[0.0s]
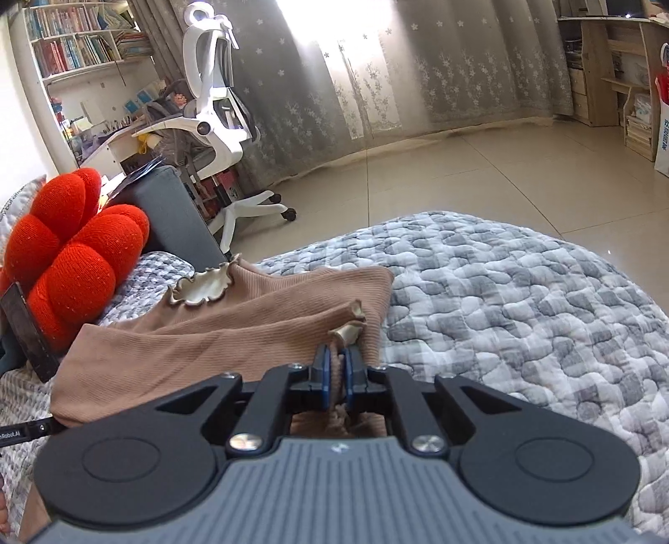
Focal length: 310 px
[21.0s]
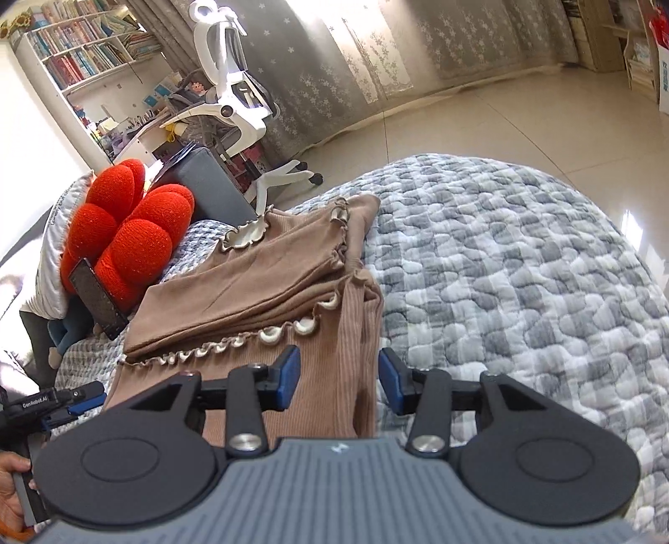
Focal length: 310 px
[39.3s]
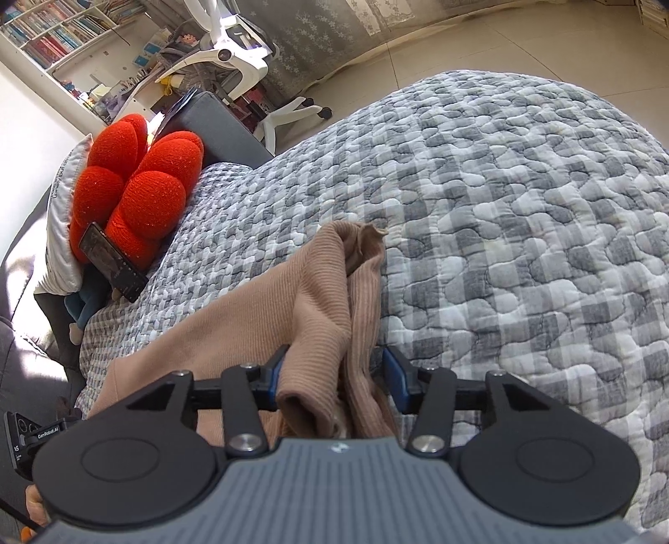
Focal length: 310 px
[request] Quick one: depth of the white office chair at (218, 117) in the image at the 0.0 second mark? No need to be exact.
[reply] Depth: 102 centimetres.
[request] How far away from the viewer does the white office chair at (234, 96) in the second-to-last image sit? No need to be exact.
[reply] It's about 109 centimetres away.
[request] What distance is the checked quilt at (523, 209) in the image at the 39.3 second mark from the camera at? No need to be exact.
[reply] Maybe 16 centimetres.
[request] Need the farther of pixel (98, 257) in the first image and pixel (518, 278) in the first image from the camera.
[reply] Pixel (98, 257) in the first image is the more distant one.
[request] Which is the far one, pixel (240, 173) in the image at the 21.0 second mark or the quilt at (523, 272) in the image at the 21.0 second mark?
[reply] Pixel (240, 173) in the image at the 21.0 second mark is deeper.
